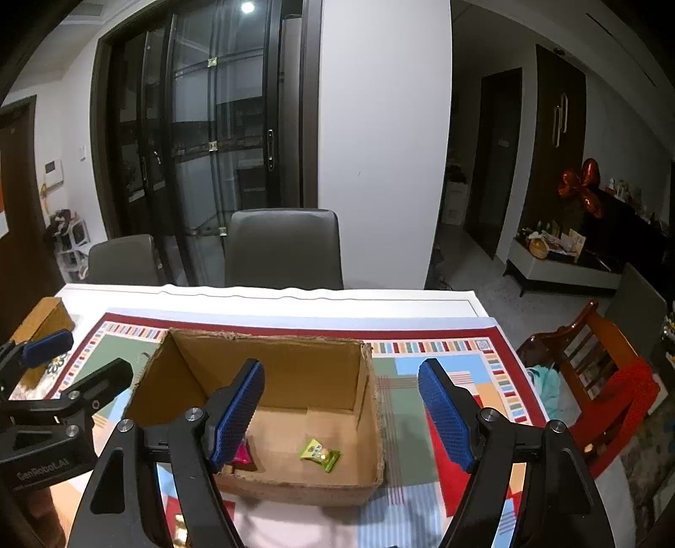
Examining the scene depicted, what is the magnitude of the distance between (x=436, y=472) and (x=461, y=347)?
0.834ft

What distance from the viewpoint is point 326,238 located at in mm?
780

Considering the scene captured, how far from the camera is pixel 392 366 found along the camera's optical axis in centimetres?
41.7

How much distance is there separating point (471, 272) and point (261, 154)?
6.470 ft

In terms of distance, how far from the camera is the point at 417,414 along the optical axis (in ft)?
1.109

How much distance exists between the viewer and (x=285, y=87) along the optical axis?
0.950m

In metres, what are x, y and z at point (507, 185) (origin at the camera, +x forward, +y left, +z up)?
(2.069, -1.659, 1.047)

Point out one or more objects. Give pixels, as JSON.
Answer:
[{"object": "red wooden chair", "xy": [600, 370]}]

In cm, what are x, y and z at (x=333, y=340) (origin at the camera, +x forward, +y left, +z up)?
(25.8, 0.8, -5.0)

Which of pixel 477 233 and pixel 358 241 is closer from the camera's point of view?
pixel 358 241

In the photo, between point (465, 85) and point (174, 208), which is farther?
point (465, 85)

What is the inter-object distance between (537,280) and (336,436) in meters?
2.294

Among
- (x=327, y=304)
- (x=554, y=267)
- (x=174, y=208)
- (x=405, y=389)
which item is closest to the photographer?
(x=405, y=389)

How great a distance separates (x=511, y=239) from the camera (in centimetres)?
203.8

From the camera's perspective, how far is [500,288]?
6.452 ft

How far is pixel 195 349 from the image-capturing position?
268 mm

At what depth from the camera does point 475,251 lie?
2575 millimetres

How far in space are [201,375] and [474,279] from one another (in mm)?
2252
